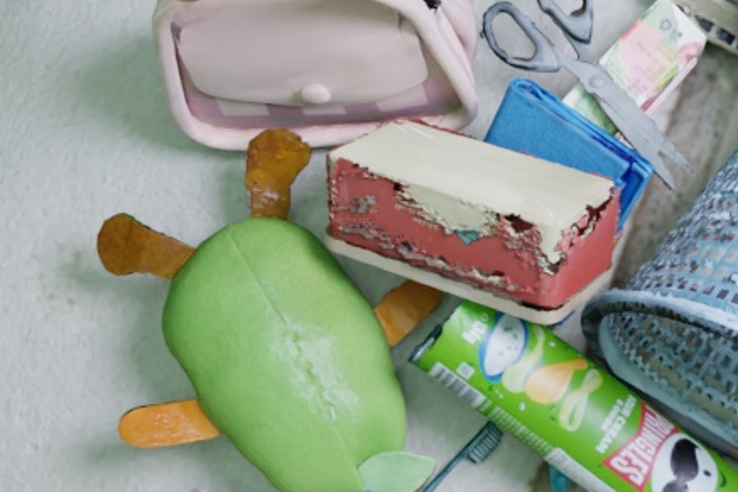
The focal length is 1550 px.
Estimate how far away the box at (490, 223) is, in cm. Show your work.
Edges: (327, 172), (613, 262)
Real size: about 17.9 cm
Size in the image = sqrt((613 - 327)^2 + (262 - 172)^2) = 300 px
Distance = focal length * real size / size in the image = 1550 * 17.9 / 300 = 92.5 cm
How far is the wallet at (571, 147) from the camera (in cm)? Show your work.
Edges: (501, 100), (637, 202)
Real size: about 10.7 cm
Size in the image = sqrt((637 - 501)^2 + (202 - 100)^2) = 170 px
Distance = focal length * real size / size in the image = 1550 * 10.7 / 170 = 97.6 cm
